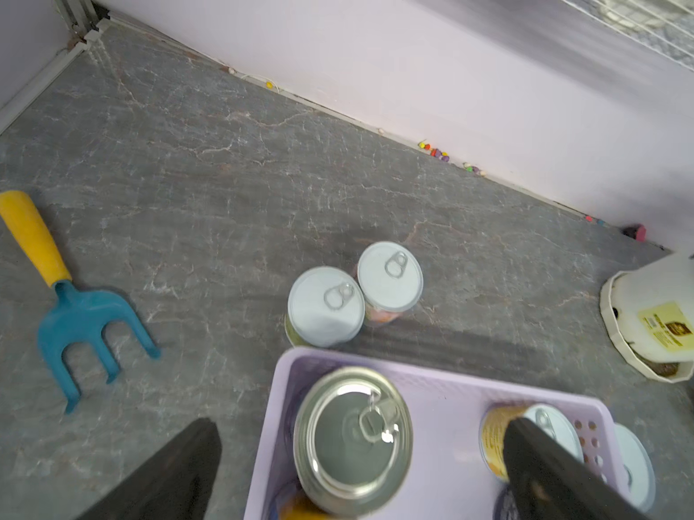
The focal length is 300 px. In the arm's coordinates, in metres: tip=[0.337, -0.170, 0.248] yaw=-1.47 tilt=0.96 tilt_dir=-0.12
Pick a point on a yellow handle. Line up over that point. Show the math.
Yellow handle: pixel (15, 206)
Spot straight below the gripper: (302, 427)
Offset right in the image ~ -0.273 m
Offset up in the image ~ 0.175 m
Image right, in the arm's axes = (cos(yaw), sin(yaw)) = (cos(-1.47), sin(-1.47)) = (0.101, -0.995)
Image up, in the arm's axes = (-sin(yaw), cos(yaw)) = (0.995, 0.101)
Move = offset right * image right + offset up * image up = -0.273 * (0.101, -0.995) + 0.175 * (0.995, 0.101) = (0.147, 0.289) m
New position = tip + move = (0.337, -0.170) + (0.147, 0.289) = (0.484, 0.119) m
Distance to move = sqrt(0.147**2 + 0.289**2) = 0.324 m
Lined up already (within 0.02 m)? 0.324 >= 0.02, so no
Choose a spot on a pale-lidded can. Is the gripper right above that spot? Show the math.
Pale-lidded can: pixel (354, 422)
Spot straight below the gripper: (302, 427)
Offset right in the image ~ 0.035 m
Offset up in the image ~ 0.002 m
Image right, in the arm's axes = (cos(yaw), sin(yaw)) = (cos(-1.47), sin(-1.47)) = (0.101, -0.995)
Image up, in the arm's axes = (-sin(yaw), cos(yaw)) = (0.995, 0.101)
Move = offset right * image right + offset up * image up = 0.035 * (0.101, -0.995) + 0.002 * (0.995, 0.101) = (0.006, -0.035) m
New position = tip + move = (0.337, -0.170) + (0.006, -0.035) = (0.343, -0.205) m
Distance to move = sqrt(0.006**2 + (-0.035)**2) = 0.036 m
Lined up (within 0.02 m)? 0.036 >= 0.02, so no
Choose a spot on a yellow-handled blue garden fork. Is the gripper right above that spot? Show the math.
Yellow-handled blue garden fork: pixel (74, 321)
Spot straight below the gripper: (302, 427)
Offset right in the image ~ -0.198 m
Offset up in the image ~ 0.079 m
Image right, in the arm's axes = (cos(yaw), sin(yaw)) = (cos(-1.47), sin(-1.47)) = (0.101, -0.995)
Image up, in the arm's axes = (-sin(yaw), cos(yaw)) = (0.995, 0.101)
Move = offset right * image right + offset up * image up = -0.198 * (0.101, -0.995) + 0.079 * (0.995, 0.101) = (0.059, 0.205) m
New position = tip + move = (0.337, -0.170) + (0.059, 0.205) = (0.396, 0.035) m
Distance to move = sqrt(0.059**2 + 0.205**2) = 0.213 m
Lined up (within 0.02 m)? 0.213 >= 0.02, so no
